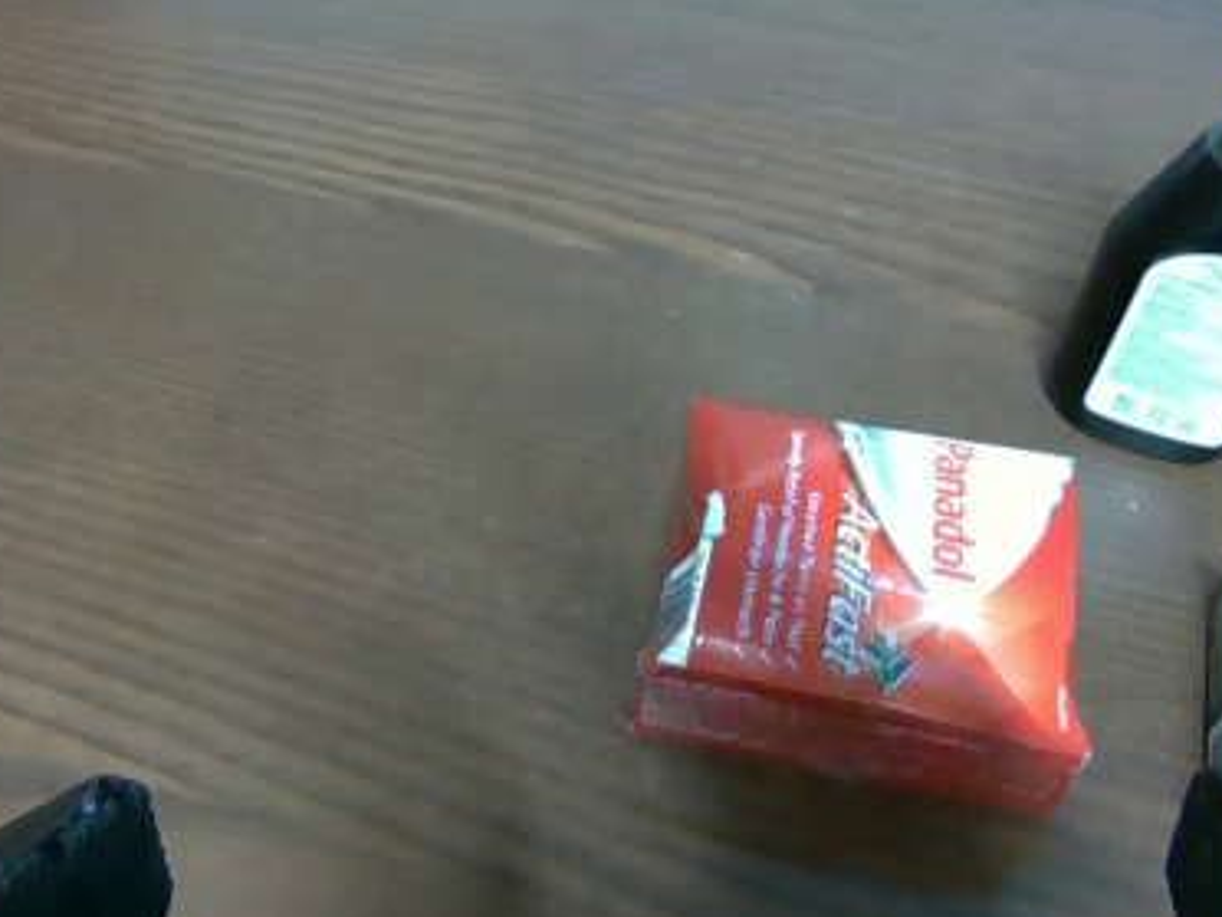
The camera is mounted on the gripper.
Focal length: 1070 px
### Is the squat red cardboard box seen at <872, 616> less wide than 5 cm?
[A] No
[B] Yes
A

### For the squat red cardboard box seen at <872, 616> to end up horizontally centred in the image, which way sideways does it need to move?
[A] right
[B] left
B

